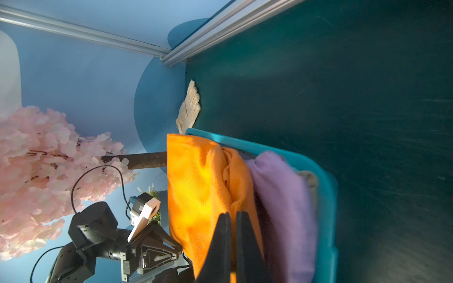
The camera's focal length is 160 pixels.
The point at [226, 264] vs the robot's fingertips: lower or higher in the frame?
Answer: lower
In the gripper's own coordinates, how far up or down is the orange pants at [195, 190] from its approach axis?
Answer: down: 11.5 centimetres
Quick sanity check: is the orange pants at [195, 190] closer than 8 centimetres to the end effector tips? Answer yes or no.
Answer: no
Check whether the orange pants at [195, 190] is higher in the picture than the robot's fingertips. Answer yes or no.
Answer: yes
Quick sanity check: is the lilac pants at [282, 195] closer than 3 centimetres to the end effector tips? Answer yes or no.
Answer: no
